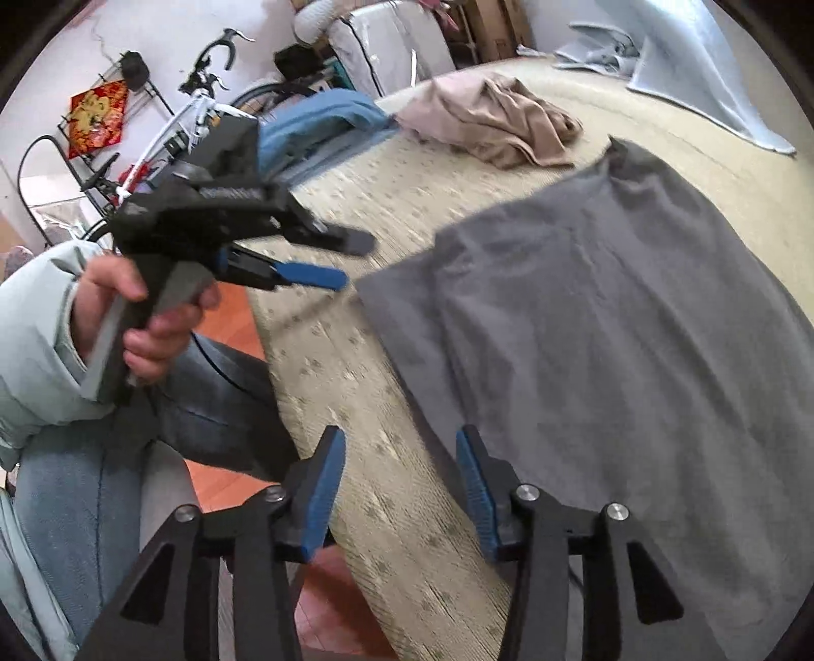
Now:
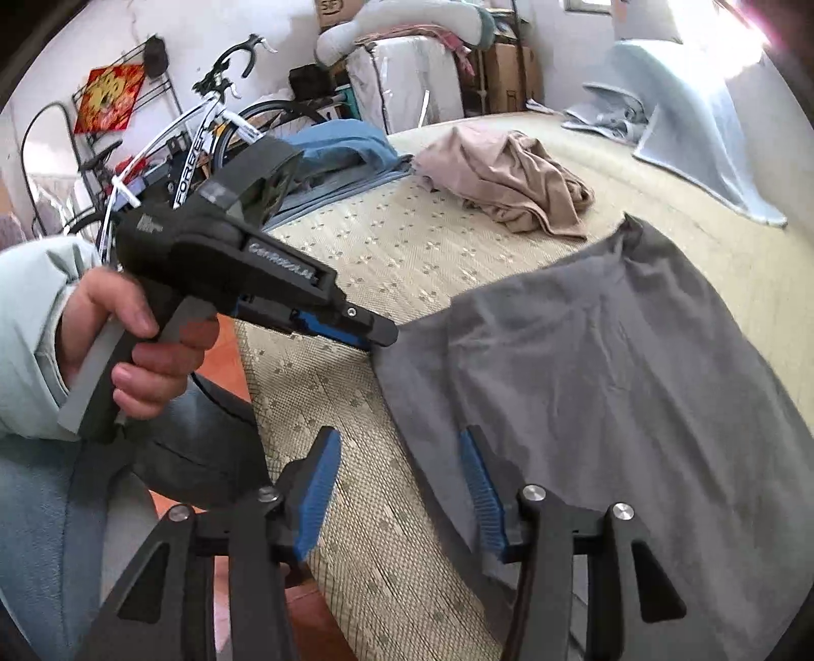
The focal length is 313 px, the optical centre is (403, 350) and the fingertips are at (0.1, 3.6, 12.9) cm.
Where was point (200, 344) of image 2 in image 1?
[197, 303]
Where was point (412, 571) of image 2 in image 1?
[407, 494]
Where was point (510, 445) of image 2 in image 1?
[493, 360]
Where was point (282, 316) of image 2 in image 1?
[266, 271]
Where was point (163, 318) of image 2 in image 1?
[156, 284]
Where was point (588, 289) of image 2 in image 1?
[572, 209]
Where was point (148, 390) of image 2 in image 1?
[153, 349]
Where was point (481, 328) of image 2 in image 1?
[463, 255]
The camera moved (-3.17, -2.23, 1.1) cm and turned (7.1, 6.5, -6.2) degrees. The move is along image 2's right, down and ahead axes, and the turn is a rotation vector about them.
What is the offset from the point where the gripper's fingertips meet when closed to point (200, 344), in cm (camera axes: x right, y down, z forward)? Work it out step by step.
Same point in image 1: (197, 303)
Lens distortion: too large to triangulate
Depth by eye ~ 16.0 cm
Right of the camera ~ -12.3 cm
Down from the camera ~ -0.3 cm
From the fingertips = (right, down, depth) - fingertips = (-12.3, -0.3, 16.0) - (0.1, 3.6, 12.9) = (-12.4, -3.9, 3.1) cm
Would closing now pinch that exact spot? no
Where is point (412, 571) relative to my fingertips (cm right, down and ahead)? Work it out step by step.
Same point in image 1: (407, 494)
Lens distortion: significant, but it mostly cancels in the depth
With the camera's turn undone = (407, 494) rotated by (-7.1, -6.5, 6.2) degrees = (351, 543)
Disparity in x = 351 - 412 = -61 px
Pixels from centre = 351 - 403 = -52 px
Depth = (focal length * move right - pixels from centre * move ahead) / disparity = (313 * (-3.17) - (-52) * 1.1) / (-61) = (-992.21 - (-57.2)) / (-61) = -935.01 / (-61) = 15.3 cm
Right of the camera ~ 0.5 cm
Down from the camera ~ 13.2 cm
From the fingertips = (right, down, depth) - fingertips = (0.5, 13.2, 15.3) - (0.1, 3.6, 12.9) = (0.4, 9.6, 2.4) cm
Would closing now pinch that exact spot? no
